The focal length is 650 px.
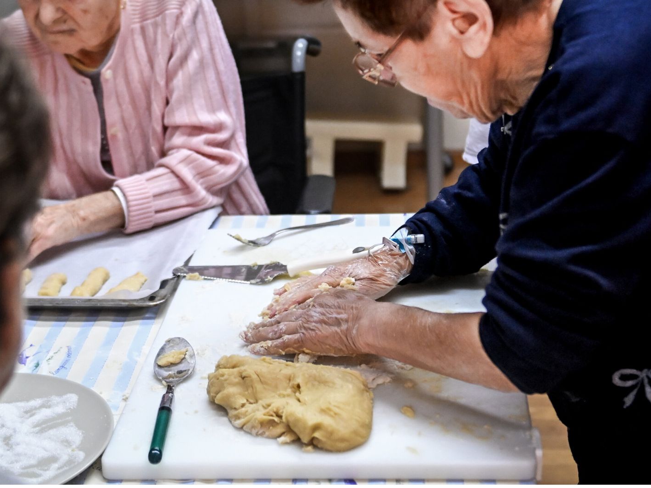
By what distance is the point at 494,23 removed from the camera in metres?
0.87

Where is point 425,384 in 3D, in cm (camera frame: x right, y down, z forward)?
(16, 23, 106)

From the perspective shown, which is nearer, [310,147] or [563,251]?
[563,251]

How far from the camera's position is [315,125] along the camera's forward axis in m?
4.03

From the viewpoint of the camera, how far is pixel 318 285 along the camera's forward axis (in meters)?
1.30

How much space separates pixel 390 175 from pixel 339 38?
89 centimetres

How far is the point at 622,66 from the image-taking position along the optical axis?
764 millimetres

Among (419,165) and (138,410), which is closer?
(138,410)

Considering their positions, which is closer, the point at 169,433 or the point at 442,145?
the point at 169,433

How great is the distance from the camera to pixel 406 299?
51.7 inches

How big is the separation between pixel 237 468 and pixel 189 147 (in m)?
1.08

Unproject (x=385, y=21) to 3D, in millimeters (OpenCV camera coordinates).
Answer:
(84, -309, 903)

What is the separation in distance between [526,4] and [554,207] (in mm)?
278

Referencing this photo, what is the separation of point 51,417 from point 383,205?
123 inches

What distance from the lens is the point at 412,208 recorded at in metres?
3.96

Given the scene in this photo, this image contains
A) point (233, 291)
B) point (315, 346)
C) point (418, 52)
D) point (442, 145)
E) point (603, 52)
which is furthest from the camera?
point (442, 145)

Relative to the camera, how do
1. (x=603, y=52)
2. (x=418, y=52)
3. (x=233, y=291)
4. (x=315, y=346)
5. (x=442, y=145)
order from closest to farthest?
(x=603, y=52) < (x=418, y=52) < (x=315, y=346) < (x=233, y=291) < (x=442, y=145)

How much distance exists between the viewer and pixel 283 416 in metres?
0.96

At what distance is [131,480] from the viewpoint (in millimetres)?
938

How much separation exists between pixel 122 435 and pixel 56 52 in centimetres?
123

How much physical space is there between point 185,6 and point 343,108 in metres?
2.40

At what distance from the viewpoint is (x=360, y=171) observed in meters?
4.43

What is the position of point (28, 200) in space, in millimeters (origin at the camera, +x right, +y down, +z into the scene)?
(-212, -31, 466)
